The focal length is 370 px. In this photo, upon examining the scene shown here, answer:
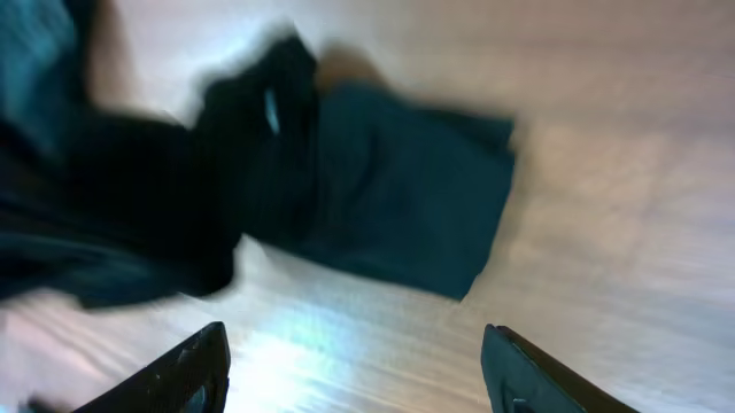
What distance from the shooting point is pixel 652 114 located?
23.5 cm

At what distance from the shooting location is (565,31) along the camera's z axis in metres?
0.248

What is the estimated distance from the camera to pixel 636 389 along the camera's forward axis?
0.254m

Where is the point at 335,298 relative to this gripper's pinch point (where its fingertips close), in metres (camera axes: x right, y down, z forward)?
(-0.025, 0.050, 0.241)

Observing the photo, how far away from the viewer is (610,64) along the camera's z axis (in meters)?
0.241

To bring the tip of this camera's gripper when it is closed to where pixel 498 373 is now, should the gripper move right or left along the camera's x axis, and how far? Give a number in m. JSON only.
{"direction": "right", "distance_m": 0.032}

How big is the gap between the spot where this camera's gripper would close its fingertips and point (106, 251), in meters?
0.122

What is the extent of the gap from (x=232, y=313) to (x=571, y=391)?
1.227 ft

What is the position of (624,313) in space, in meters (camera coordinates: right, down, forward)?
(0.178, 0.074, 0.252)

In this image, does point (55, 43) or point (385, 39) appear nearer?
point (385, 39)

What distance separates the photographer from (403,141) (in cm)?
27.4

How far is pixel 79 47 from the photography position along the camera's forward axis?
1.380 feet

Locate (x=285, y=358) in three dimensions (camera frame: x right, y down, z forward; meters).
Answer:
(-0.077, 0.150, 0.364)

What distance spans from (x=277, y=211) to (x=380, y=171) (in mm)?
87

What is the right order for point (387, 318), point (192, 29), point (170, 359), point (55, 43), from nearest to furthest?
point (170, 359), point (387, 318), point (192, 29), point (55, 43)

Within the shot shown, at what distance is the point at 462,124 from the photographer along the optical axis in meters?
0.267

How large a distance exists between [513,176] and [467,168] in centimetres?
3.7

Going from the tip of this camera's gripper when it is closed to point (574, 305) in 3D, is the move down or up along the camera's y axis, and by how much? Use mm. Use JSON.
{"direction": "down", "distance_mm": 37}

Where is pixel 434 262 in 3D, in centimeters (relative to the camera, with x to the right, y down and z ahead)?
(5.3, 4.3, 28.2)

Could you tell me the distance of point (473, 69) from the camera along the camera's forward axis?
27.3 centimetres

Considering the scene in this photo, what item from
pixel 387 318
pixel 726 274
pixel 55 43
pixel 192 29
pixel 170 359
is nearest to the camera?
pixel 170 359

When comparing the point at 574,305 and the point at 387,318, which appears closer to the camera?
the point at 574,305

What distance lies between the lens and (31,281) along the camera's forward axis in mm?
154

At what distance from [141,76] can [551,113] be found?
0.403 metres

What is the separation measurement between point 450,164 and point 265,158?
0.447 feet

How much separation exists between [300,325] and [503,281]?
189 mm

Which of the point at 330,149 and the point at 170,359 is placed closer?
the point at 170,359
